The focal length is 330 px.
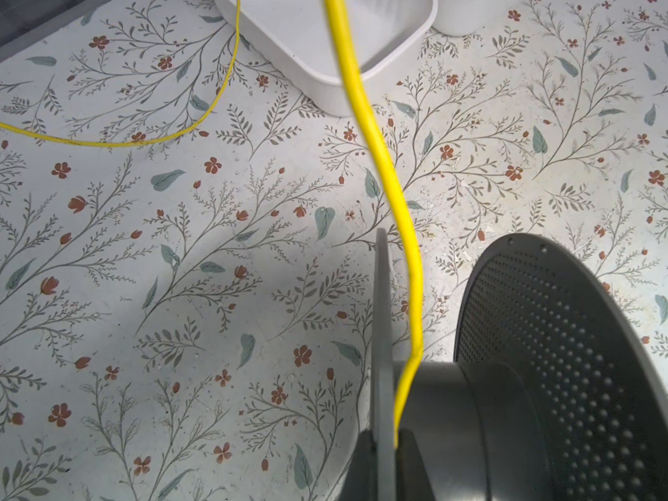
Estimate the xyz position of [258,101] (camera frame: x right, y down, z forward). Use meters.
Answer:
(-0.077, -0.150, 0.380)

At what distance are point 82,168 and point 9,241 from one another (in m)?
0.09

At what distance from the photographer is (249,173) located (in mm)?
356

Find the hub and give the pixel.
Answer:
(452, 408)

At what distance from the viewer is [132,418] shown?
0.983 feet

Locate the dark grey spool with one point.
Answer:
(515, 450)

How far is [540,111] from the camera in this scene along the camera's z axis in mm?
353

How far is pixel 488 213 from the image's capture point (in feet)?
1.06

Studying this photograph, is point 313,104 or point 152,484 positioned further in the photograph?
point 313,104

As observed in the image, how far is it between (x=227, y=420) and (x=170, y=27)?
0.40 m

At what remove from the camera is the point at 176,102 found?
0.39 m

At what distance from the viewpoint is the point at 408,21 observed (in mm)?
377

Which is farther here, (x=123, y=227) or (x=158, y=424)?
(x=123, y=227)

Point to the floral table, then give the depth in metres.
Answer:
[116,271], 0.337 metres

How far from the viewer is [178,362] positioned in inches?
12.17

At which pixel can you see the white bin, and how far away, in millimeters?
[300,30], 399 millimeters

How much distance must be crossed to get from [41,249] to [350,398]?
310mm

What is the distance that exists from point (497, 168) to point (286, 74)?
24.2 cm

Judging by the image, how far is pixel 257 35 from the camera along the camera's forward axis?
1.136 ft

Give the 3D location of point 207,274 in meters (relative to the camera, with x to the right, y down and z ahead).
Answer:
(-0.114, 0.022, 0.329)

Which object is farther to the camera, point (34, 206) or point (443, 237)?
point (34, 206)

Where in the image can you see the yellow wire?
(373,133)
